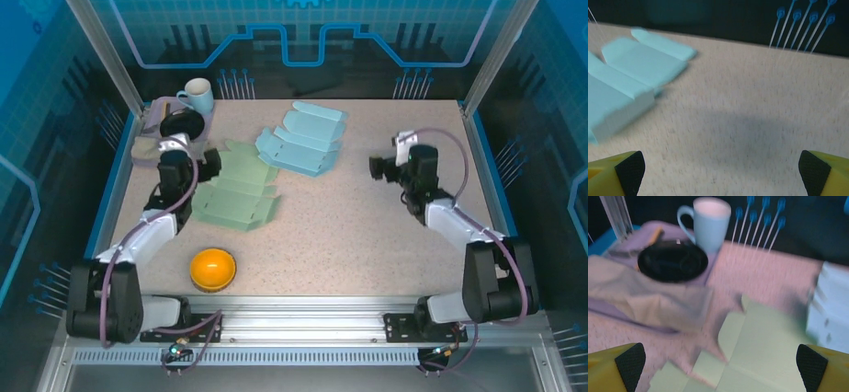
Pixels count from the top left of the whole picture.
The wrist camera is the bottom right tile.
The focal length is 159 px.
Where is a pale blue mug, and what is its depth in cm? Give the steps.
Location: (710, 226)
Opposite edges: (677, 217), (726, 230)
Apparent span = √((726 - 677)² + (230 - 217)²) = 51 px
True span ≈ 11.6 cm
Depth = focal length × true span / apparent span = 159 × 11.6 / 51 = 36.2 cm
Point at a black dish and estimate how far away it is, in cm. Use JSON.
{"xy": [672, 261], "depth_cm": 35.0}
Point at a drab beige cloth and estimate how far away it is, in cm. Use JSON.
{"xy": [641, 297], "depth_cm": 24.0}
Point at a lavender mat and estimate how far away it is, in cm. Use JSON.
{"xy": [648, 230], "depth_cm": 42.1}
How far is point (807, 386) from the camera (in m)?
0.08
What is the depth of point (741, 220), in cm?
41.2
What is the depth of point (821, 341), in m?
0.29
